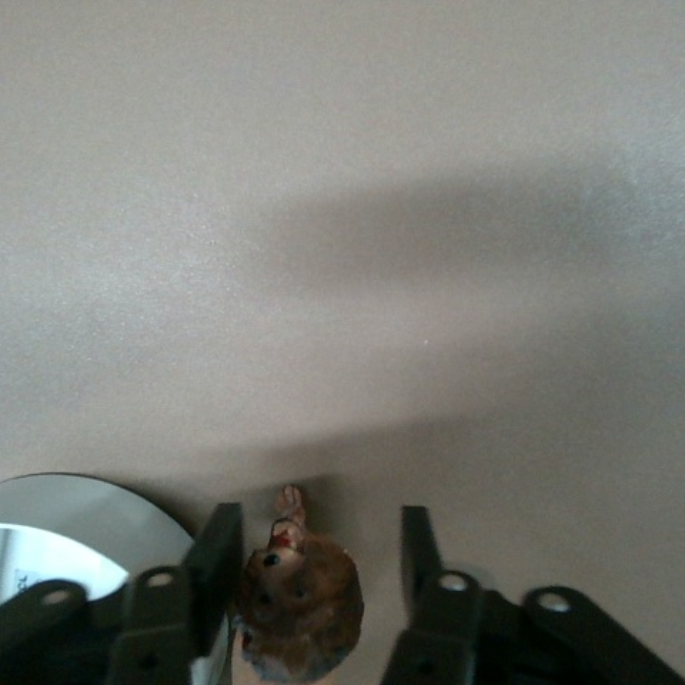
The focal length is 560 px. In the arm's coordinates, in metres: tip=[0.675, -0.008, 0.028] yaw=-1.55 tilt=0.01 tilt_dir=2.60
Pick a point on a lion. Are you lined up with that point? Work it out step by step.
Lion: at (303, 608)
Where the gripper would land: (320, 557)
Offset right in the picture ≈ -0.002 m
Offset up in the picture ≈ 0.001 m
Picture right, in the arm's axes = (cos(yaw), sin(yaw)) = (cos(-1.55), sin(-1.55)) = (0.021, -1.000)
Picture up, in the arm's axes = (-sin(yaw), cos(yaw)) = (1.000, 0.021)
Move = offset right × picture right + offset up × picture up = -0.002 × (0.021, -1.000) + 0.001 × (1.000, 0.021) = (0.001, 0.002) m
Target = tip + move = (0.675, -0.008) + (0.001, 0.002) = (0.676, -0.006) m
Length of the move = √(0.001² + 0.002²) = 0.002 m
Lined up (within 0.02 m)? 0.002 < 0.02, so yes
